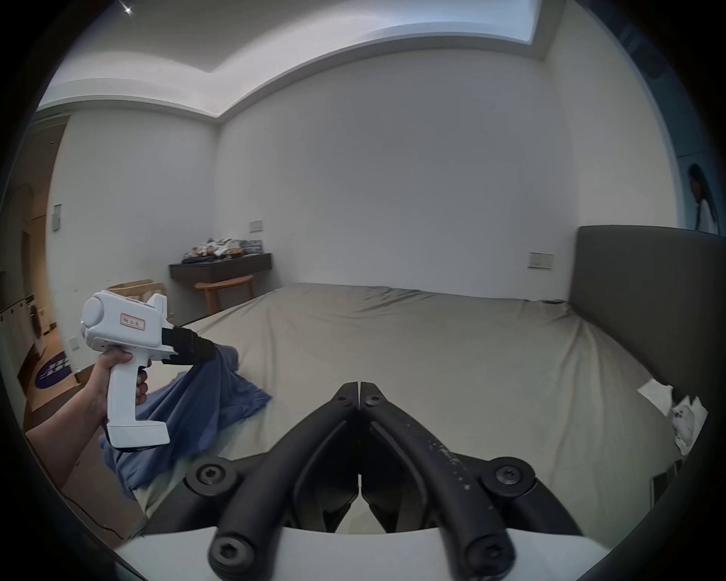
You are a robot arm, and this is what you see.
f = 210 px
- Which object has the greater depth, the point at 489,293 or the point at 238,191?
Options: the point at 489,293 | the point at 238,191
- the point at 238,191
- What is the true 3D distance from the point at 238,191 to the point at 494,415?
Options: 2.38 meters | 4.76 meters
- 2.38 meters
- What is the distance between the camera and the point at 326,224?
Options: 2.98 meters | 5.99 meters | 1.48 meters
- 1.48 meters
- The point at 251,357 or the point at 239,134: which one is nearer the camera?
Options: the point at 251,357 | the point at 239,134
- the point at 251,357
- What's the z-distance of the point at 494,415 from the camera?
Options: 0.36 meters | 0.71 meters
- 0.36 meters
